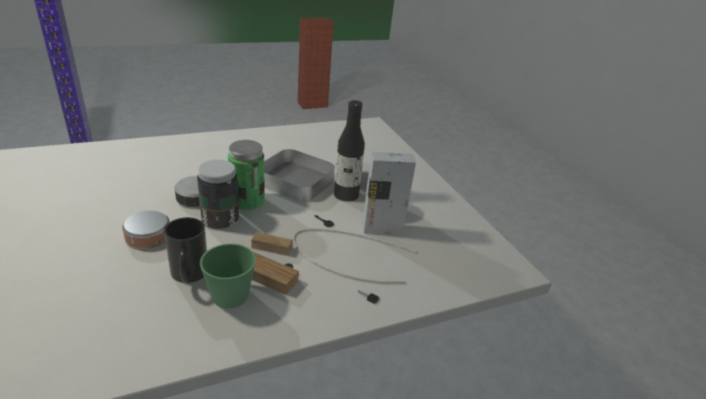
farther one between the surface at column 107, row 248 and the bottle located at column 350, row 155 ... the bottle located at column 350, row 155
farther one between the block located at column 272, row 243 and the surface at column 359, row 328 ... the block located at column 272, row 243
farther one between the surface at column 54, row 148 and the box located at column 388, row 192 ... the surface at column 54, row 148
the surface at column 350, row 155 observed depth ... 104.8 cm
spatial distance the box located at column 388, row 192 to the block located at column 272, row 243 ... 24.9 cm
